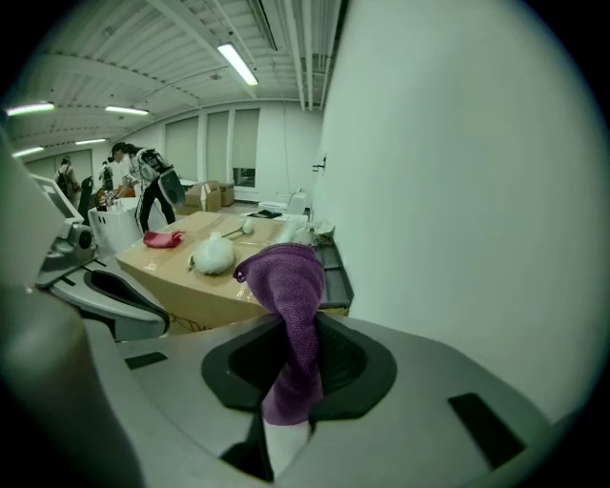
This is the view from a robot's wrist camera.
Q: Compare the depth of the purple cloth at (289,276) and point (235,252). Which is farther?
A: Point (235,252)
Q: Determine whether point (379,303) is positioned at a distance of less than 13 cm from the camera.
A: No
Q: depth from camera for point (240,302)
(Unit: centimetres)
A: 30.6 cm
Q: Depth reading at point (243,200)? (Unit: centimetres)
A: 397.6 cm
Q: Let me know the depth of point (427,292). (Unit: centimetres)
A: 11.4 cm
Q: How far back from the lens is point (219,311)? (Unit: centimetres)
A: 33.3 cm
